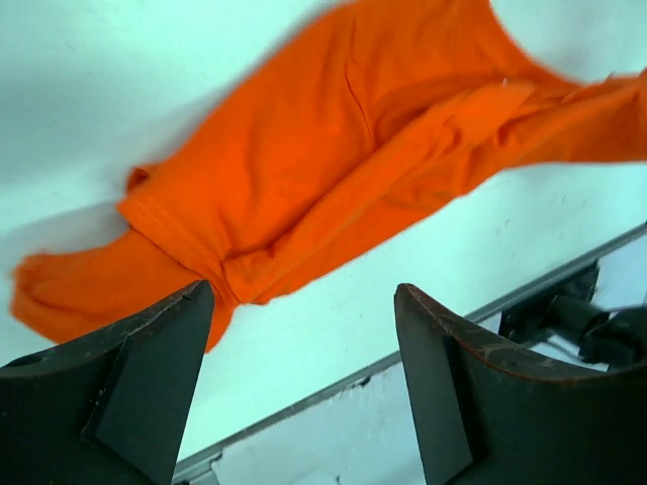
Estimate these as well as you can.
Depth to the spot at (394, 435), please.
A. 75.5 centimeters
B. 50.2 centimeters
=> B. 50.2 centimeters
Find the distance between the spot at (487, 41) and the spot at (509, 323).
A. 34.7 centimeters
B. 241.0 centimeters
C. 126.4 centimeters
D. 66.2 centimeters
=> A. 34.7 centimeters
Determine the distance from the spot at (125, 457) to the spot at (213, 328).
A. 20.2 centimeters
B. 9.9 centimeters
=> A. 20.2 centimeters
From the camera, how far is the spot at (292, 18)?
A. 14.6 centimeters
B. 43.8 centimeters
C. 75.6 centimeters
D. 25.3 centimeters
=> D. 25.3 centimeters
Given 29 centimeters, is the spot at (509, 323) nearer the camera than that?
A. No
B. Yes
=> A. No
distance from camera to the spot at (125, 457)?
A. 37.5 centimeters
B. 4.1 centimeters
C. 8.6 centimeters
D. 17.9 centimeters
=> C. 8.6 centimeters
